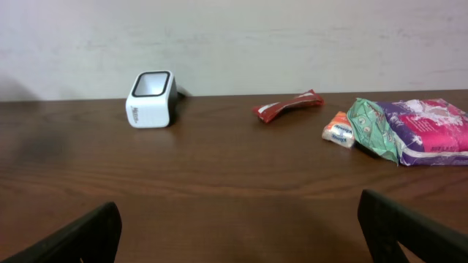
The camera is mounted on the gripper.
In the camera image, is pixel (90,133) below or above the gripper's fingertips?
above
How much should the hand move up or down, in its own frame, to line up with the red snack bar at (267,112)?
9.4 cm down
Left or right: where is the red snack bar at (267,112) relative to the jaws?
right
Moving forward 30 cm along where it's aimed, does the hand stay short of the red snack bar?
yes
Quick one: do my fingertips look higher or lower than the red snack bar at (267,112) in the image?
lower
